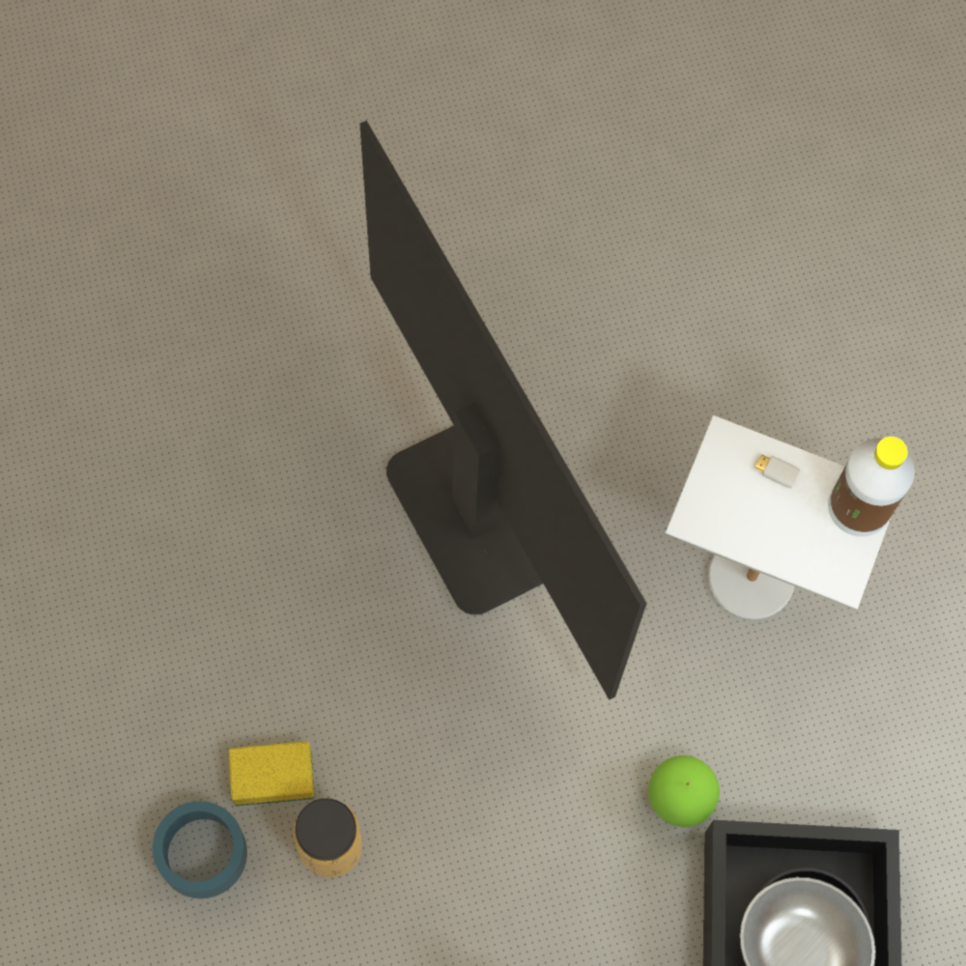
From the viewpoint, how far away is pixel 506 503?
2.211 metres

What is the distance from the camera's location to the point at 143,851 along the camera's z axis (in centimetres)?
221.9

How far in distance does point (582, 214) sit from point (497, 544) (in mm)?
447

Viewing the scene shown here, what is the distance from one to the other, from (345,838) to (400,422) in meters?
0.528

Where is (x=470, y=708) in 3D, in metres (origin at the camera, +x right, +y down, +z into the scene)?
(-0.014, 0.255, 2.282)

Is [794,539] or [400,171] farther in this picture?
[400,171]

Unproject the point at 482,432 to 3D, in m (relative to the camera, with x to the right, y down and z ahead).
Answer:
(-0.001, -0.053, 2.097)

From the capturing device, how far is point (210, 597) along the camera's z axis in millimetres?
2321

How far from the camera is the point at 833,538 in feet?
6.922

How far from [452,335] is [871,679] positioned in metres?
0.648

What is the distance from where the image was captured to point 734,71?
257.7cm

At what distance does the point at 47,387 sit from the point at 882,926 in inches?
44.89

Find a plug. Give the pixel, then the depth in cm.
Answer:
[778,470], 212.2 cm

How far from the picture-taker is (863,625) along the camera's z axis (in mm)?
2326

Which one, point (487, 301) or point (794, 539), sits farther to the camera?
point (487, 301)

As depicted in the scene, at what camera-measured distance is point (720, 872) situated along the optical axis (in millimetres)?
2150

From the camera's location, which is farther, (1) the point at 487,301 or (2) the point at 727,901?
(1) the point at 487,301

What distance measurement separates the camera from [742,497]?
6.966 ft
